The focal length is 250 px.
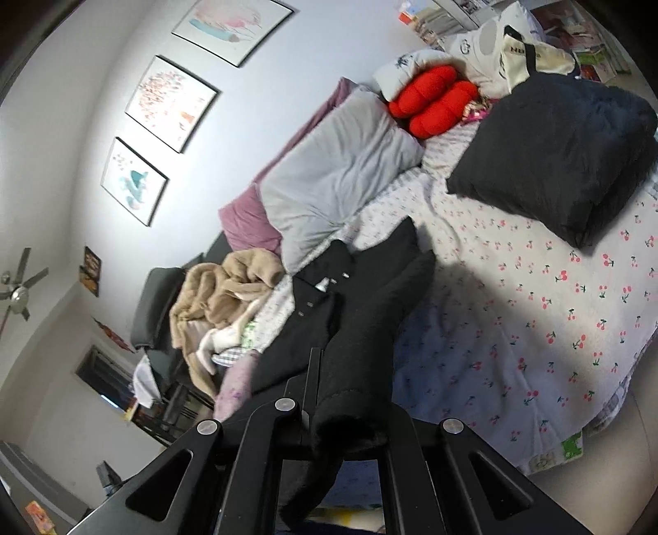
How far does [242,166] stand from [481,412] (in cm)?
160.9

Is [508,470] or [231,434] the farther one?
[231,434]

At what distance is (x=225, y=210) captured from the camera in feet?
4.70

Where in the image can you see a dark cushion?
(555, 161)

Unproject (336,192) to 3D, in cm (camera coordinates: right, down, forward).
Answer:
(2.6, -40.4, 101.7)

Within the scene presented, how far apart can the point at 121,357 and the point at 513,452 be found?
14.092ft

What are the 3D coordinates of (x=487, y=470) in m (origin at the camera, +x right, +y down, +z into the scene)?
(0.044, 0.051, 0.048)

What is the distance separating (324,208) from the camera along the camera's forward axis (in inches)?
41.09

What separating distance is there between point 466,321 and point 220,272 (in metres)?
1.43

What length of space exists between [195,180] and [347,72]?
1176 millimetres

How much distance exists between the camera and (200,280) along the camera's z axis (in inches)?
56.00

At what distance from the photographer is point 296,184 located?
3.646 feet

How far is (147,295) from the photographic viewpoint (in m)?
1.49

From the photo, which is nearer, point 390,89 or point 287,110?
point 390,89

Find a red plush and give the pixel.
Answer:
(432, 95)

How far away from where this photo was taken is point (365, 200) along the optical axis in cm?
95.8

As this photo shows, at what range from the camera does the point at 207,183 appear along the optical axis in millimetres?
1444

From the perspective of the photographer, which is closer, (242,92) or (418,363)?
(418,363)

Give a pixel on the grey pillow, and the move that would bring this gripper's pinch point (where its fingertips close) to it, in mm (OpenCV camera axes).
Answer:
(337,172), offset (29, -544, 902)

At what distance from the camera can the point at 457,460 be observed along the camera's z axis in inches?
2.04

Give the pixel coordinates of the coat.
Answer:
[370, 313]
